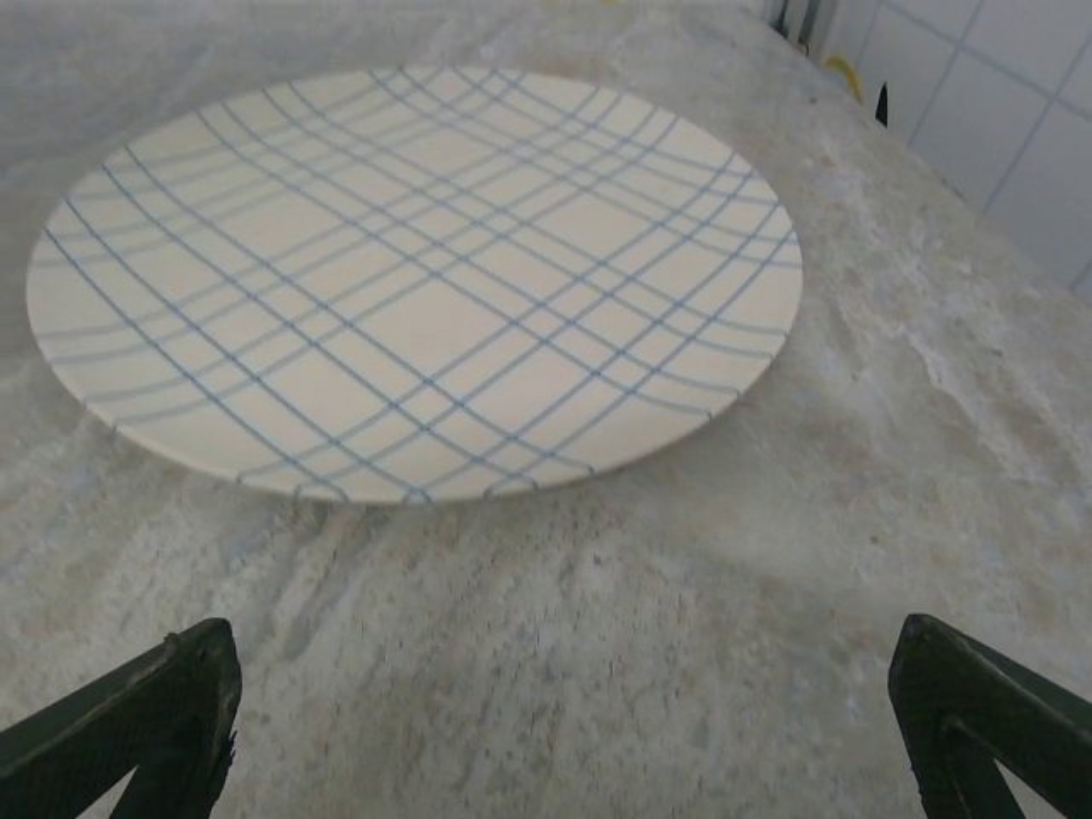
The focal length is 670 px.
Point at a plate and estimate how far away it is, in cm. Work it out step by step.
Position in the image: (396, 285)
Endpoints: (28, 284), (801, 284)
Span in the image = 801 - 28 = 773 px
True span ~ 23.5 cm
Distance = focal length * true span / span in the image = 670 * 23.5 / 773 = 20.4 cm
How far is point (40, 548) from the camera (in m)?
0.15
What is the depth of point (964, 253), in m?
0.26
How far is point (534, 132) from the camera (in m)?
0.29
